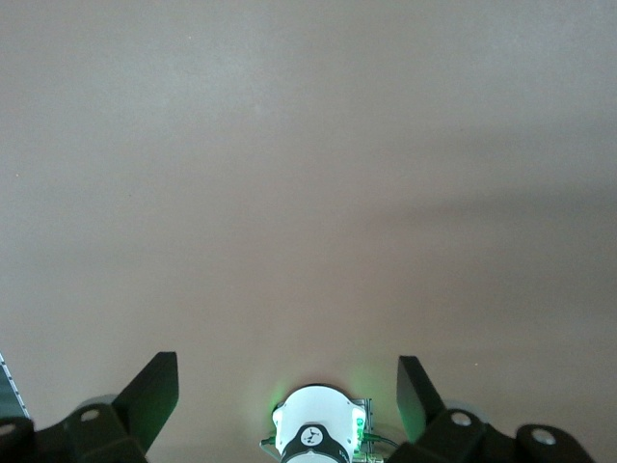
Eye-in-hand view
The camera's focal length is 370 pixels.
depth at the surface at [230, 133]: 58.7 cm
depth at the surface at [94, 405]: 10.6 cm
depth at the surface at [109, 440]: 9.1 cm
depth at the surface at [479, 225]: 60.9 cm
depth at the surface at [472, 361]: 69.6 cm
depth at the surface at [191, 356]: 73.9 cm
